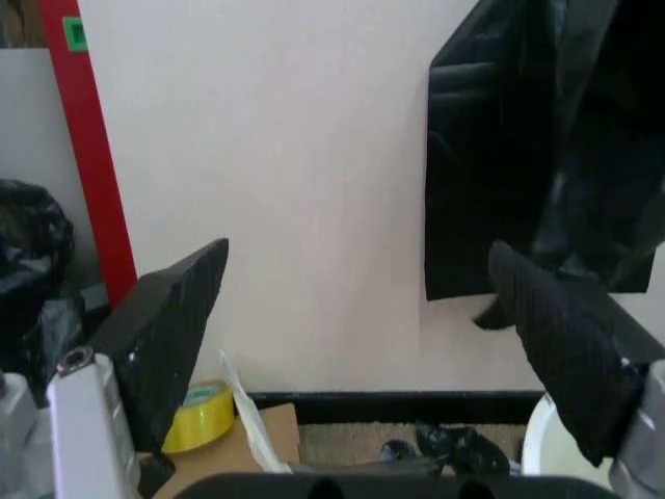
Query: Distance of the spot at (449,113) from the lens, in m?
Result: Approximately 0.425 metres.
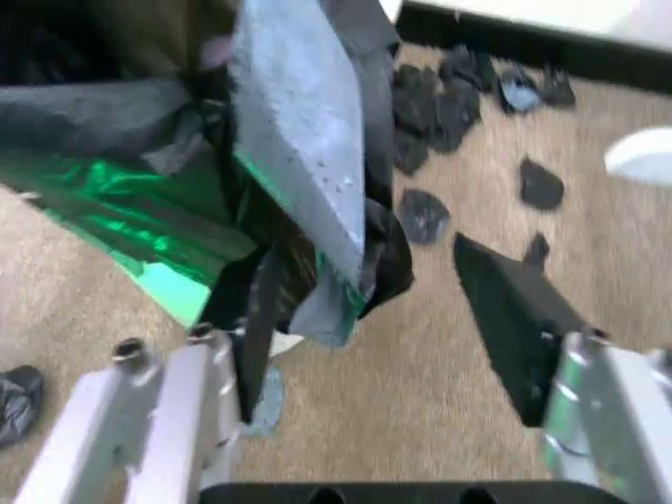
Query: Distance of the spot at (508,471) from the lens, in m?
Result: Approximately 0.314 metres.
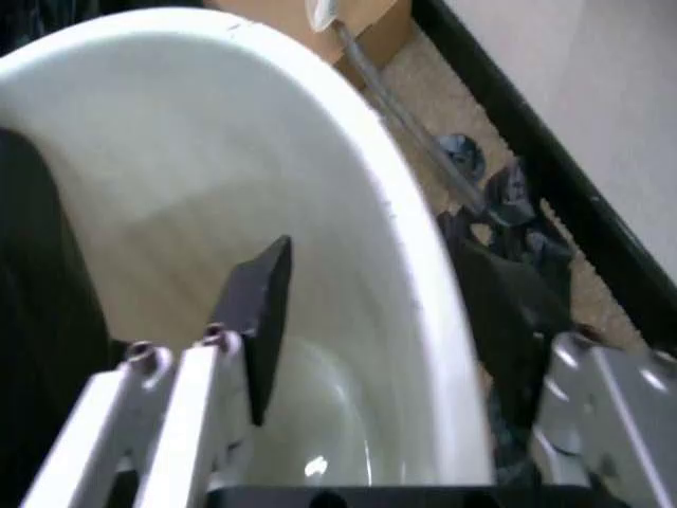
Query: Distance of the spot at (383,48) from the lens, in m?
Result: Approximately 0.470 metres.
